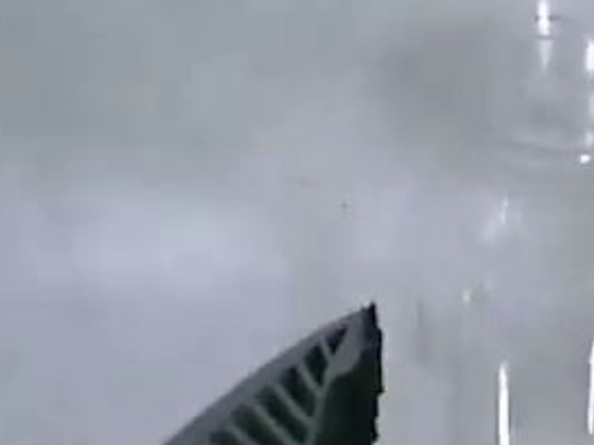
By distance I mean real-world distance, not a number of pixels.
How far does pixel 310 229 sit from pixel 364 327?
0.031 metres

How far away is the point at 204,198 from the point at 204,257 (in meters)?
0.010

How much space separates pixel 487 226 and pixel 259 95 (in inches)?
1.55

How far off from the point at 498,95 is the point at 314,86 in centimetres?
2.6

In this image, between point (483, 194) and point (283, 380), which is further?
point (483, 194)

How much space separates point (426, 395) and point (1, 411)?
0.071m

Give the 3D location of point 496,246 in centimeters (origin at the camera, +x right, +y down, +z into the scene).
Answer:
(3.1, 0.4, 15.0)

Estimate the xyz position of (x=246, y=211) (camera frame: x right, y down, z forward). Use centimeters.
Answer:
(-0.8, -0.2, 15.3)

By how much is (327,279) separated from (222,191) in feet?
0.070

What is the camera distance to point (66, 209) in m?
0.157

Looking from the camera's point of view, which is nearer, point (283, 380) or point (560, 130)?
point (283, 380)

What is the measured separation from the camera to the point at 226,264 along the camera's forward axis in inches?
6.22

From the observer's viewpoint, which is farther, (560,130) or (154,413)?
(154,413)

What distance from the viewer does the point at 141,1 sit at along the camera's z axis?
140 mm

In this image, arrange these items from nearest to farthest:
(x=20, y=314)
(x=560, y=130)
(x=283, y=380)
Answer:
(x=283, y=380) → (x=560, y=130) → (x=20, y=314)

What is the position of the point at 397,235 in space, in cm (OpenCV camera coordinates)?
(1.5, 0.2, 15.2)

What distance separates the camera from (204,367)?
168 mm

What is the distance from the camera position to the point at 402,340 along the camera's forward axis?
0.161m

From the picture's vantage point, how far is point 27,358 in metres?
0.171

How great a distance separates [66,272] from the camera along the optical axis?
16.2 centimetres

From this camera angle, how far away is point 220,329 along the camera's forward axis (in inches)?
6.46

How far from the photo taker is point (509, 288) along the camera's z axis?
0.154m

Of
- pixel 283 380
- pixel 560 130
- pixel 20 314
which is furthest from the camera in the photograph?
pixel 20 314
